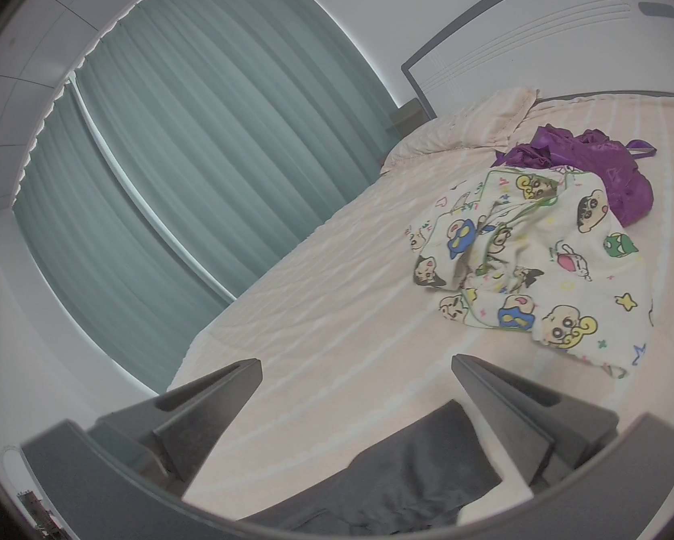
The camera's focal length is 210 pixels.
### What's the camera's distance to the point at (299, 99)?
1.076 m.

### What's the depth to the point at (243, 329)?
0.691 m.

### I'd like to know which is nearer the camera: the point at (194, 232) or the point at (430, 428).
The point at (430, 428).

### Tell me how far into the scene the point at (186, 147) sits, measured from the camera.
1.033 m.

